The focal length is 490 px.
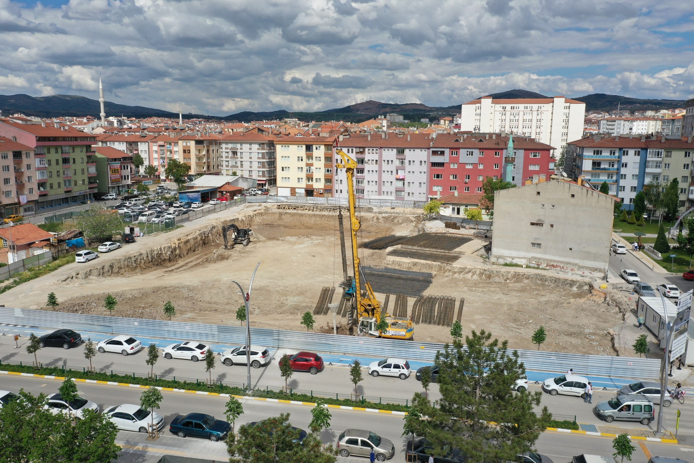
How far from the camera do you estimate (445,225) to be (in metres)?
66.2

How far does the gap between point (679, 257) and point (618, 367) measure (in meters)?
34.1

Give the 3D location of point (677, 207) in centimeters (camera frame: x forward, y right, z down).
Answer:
(7119, 4781, -349)

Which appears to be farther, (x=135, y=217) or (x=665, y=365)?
(x=135, y=217)

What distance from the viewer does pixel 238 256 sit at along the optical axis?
56906mm

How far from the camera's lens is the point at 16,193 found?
66375 mm

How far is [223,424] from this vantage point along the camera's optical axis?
2136 centimetres

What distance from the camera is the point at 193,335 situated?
1230 inches

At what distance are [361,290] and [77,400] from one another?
18.9m

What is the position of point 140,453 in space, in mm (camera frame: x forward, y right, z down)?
(19922, -8340, 8960)

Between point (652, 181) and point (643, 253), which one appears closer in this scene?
point (643, 253)

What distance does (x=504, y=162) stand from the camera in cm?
7612

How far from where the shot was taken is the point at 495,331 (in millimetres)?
35656

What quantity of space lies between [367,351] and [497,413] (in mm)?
14353

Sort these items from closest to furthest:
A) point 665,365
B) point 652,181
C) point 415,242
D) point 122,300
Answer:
point 665,365, point 122,300, point 415,242, point 652,181

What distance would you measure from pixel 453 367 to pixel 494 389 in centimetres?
157

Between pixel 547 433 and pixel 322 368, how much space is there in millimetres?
12093

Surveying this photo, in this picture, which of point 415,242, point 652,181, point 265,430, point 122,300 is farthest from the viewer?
point 652,181

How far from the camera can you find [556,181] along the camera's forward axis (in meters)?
46.4

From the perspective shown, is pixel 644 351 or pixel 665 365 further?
pixel 644 351

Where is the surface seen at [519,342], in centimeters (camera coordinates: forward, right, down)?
(3388, 1188, 760)

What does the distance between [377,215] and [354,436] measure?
2292 inches

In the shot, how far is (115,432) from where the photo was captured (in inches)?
647
